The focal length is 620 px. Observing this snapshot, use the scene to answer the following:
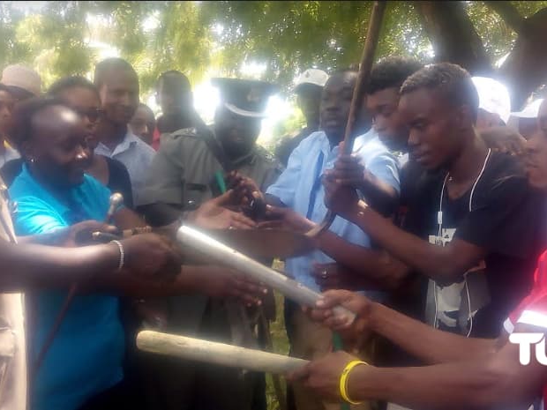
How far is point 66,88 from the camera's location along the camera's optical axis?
3.07 metres

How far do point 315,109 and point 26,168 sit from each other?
222 cm

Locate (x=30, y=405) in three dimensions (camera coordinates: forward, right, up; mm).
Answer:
(2165, -833, -687)

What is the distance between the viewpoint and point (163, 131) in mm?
4654

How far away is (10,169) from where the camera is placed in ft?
9.25

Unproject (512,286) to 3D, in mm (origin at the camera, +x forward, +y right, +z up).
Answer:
(2268, 892, -304)

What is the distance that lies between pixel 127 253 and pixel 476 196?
51.4 inches

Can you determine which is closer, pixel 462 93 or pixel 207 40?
pixel 207 40

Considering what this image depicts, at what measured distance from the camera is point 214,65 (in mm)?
2103

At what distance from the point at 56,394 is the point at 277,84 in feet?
5.02

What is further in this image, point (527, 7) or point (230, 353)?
point (230, 353)

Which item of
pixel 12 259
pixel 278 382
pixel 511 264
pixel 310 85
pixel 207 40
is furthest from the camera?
pixel 310 85

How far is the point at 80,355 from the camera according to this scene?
2.30 meters

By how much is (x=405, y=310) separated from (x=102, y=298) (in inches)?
50.9

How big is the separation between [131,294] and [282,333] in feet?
9.95

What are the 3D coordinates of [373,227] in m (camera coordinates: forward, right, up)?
(2.39, 0.39, -0.09)

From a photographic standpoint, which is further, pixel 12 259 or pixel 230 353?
pixel 230 353

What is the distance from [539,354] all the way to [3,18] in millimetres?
1628

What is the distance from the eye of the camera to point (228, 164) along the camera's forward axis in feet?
10.3

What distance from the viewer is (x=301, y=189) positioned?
294 cm

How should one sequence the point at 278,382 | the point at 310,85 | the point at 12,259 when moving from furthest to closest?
the point at 310,85 > the point at 278,382 > the point at 12,259

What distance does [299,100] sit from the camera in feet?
13.9

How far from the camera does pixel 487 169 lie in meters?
2.38
